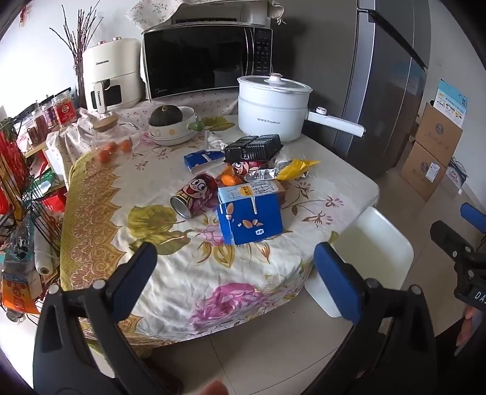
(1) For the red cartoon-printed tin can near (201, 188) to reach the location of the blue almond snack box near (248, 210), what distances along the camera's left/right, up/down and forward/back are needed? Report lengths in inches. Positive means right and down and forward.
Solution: [3.2, 1.4, -1.5]
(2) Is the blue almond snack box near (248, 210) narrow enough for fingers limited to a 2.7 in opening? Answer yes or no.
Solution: no
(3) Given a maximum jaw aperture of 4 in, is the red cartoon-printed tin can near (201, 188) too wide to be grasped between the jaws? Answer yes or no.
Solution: no
